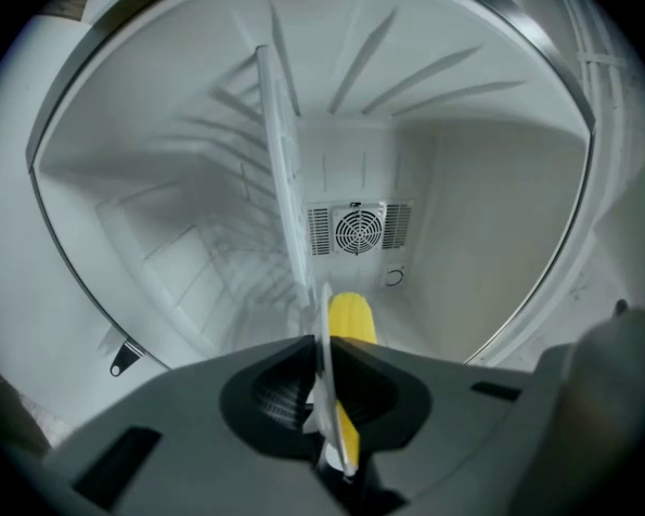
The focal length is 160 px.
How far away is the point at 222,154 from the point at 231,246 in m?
0.155

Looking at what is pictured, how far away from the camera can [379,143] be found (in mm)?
200

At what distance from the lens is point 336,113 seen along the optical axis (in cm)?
15.6

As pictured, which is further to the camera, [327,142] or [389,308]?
[389,308]

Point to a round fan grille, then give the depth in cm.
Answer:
[360,228], 25.9 cm

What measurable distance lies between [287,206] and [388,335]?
1.024 ft

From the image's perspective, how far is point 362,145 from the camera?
0.662 feet

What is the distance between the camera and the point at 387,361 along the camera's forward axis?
0.212 ft

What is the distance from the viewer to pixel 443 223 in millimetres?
229

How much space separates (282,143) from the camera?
65 millimetres

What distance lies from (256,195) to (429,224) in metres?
0.300

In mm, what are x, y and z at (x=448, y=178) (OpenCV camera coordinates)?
(191, -122, 198)

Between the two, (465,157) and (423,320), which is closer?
(465,157)

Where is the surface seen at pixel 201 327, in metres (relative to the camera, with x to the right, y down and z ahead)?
(-0.179, 0.103, 0.199)

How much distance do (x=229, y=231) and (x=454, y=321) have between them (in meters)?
0.409

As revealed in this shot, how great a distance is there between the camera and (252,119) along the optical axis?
16.4 centimetres

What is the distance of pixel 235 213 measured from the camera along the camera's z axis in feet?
0.798

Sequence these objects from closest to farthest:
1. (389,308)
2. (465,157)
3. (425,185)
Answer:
1. (465,157)
2. (425,185)
3. (389,308)
